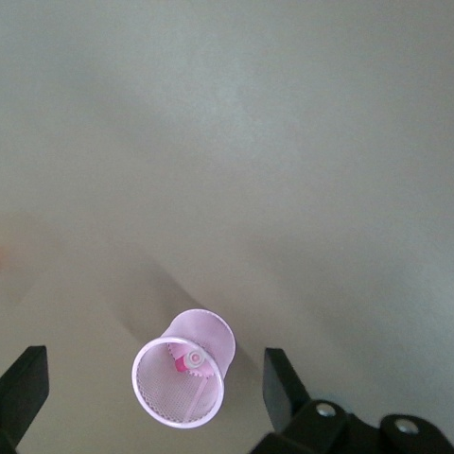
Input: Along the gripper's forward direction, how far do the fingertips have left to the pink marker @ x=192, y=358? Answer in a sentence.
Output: The pink marker @ x=192, y=358 is 25.5 cm ahead.
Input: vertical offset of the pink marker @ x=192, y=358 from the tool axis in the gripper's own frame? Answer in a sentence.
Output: Move the gripper 11.0 cm down.
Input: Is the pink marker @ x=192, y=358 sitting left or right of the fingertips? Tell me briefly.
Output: Looks like right.
